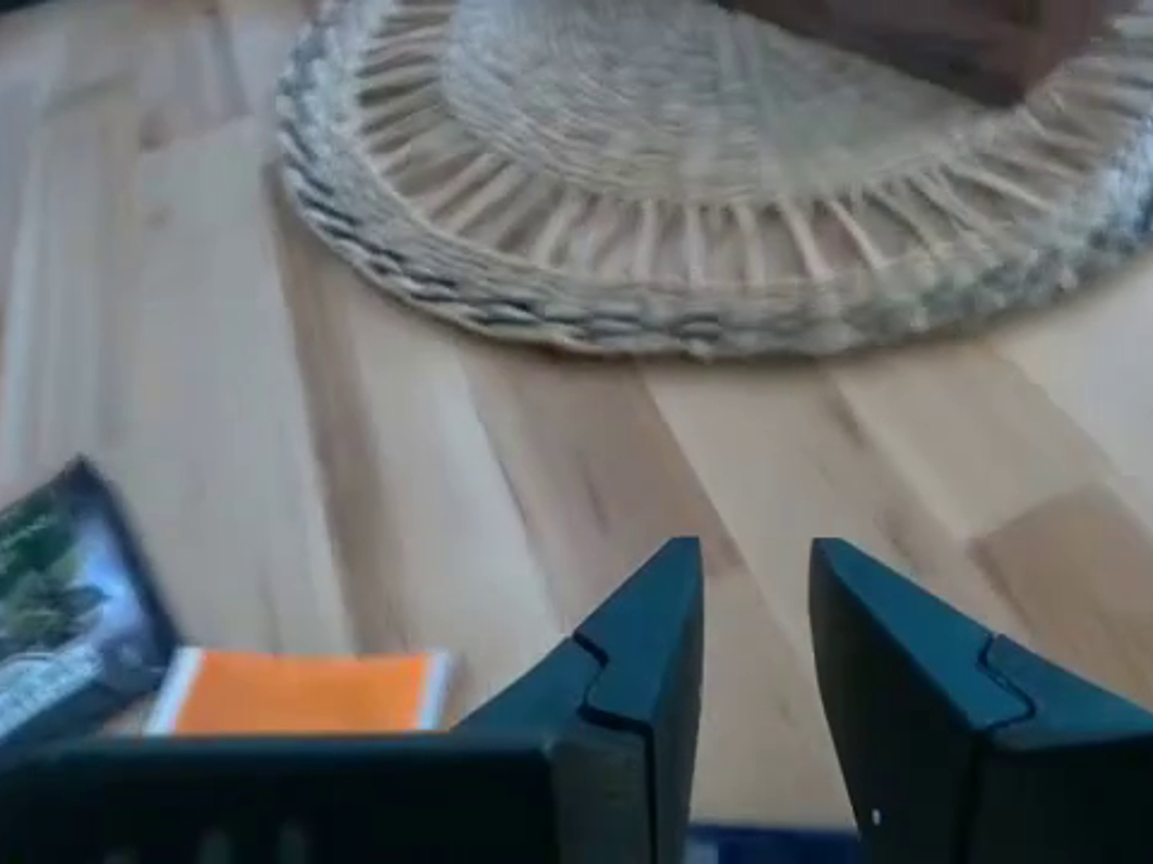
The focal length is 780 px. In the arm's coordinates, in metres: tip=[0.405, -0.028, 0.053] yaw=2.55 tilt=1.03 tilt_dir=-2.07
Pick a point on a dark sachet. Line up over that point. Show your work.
Dark sachet: pixel (8, 610)
Going straight down, the gripper lands at: (794, 705)
Offset right in the image ~ -0.184 m
Offset up in the image ~ 0.027 m
Image right, in the arm's axes = (cos(yaw), sin(yaw)) = (cos(2.55), sin(2.55)) = (-0.830, 0.558)
Image up, in the arm's axes = (-sin(yaw), cos(yaw)) = (-0.558, -0.830)
Move = offset right * image right + offset up * image up = -0.184 * (-0.830, 0.558) + 0.027 * (-0.558, -0.830) = (0.138, -0.125) m
Goal = tip + move = (0.405, -0.028) + (0.138, -0.125) = (0.543, -0.153) m
Length of the move = sqrt(0.138**2 + (-0.125)**2) = 0.186 m
Lined up already (within 0.02 m)? 0.186 >= 0.02, so no
